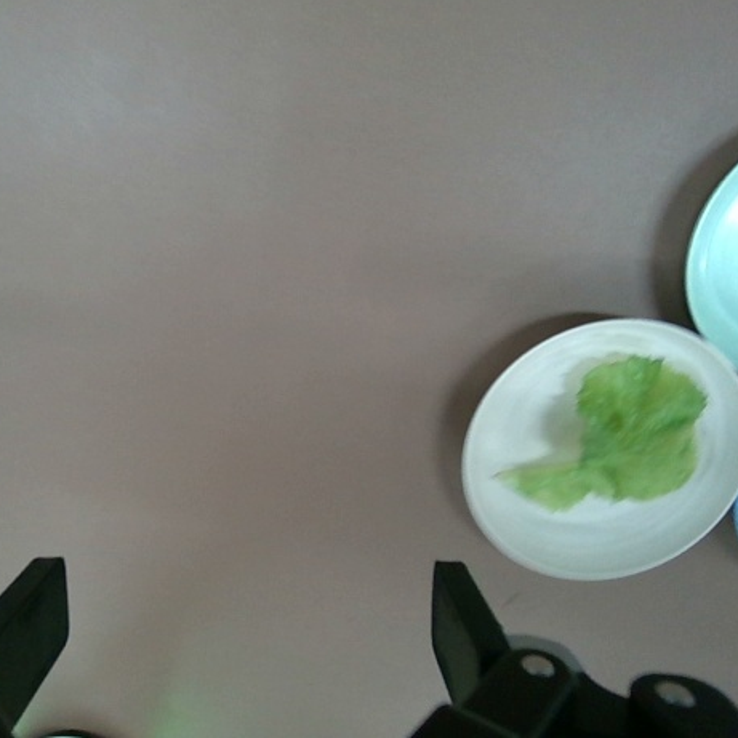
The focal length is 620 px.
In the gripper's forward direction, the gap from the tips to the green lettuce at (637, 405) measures 320 millimeters.
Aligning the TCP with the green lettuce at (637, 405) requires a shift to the right.
